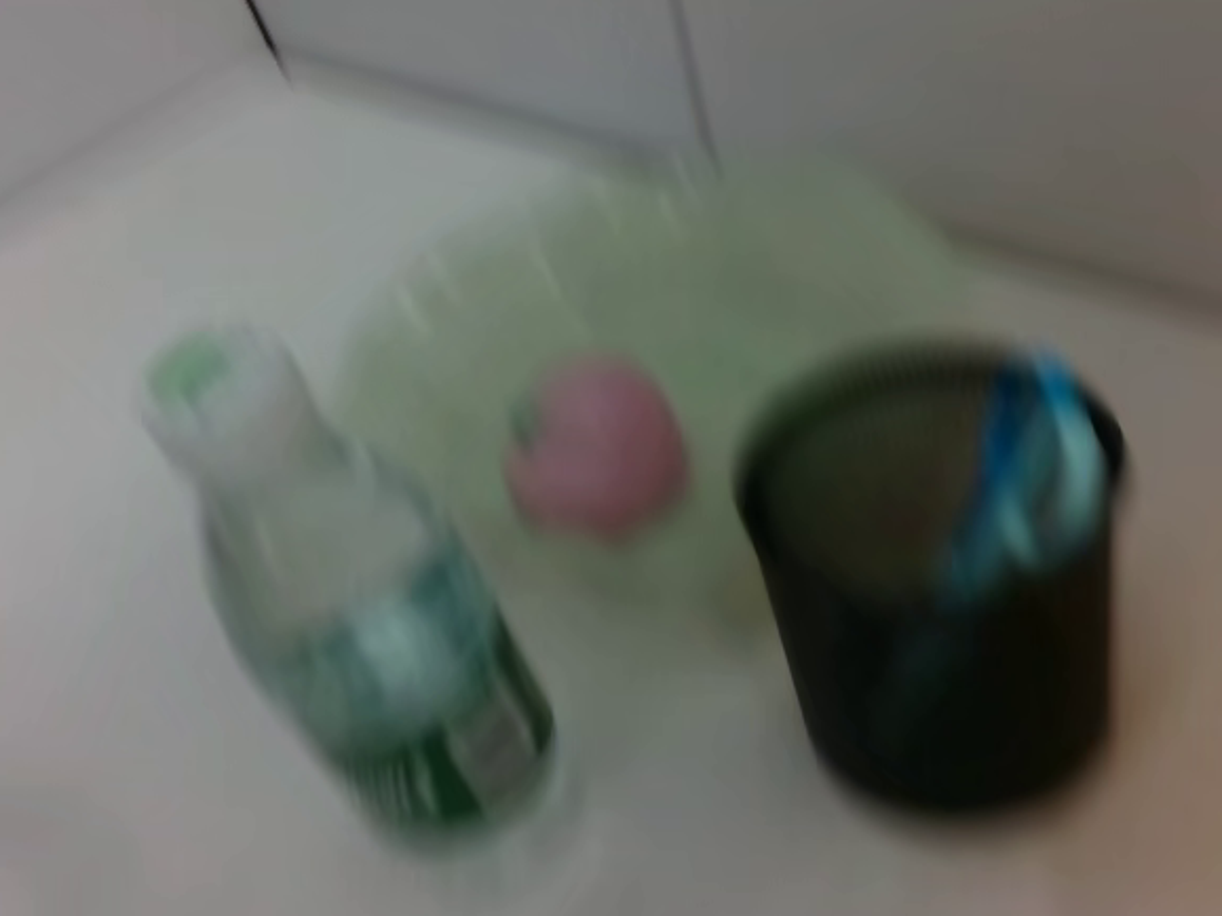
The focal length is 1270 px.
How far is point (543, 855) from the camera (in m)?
0.349
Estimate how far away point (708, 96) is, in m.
0.562
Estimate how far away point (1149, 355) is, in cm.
42.0
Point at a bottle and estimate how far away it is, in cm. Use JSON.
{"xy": [357, 606], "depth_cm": 28.3}
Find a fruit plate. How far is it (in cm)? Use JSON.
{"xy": [722, 283], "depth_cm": 49.4}
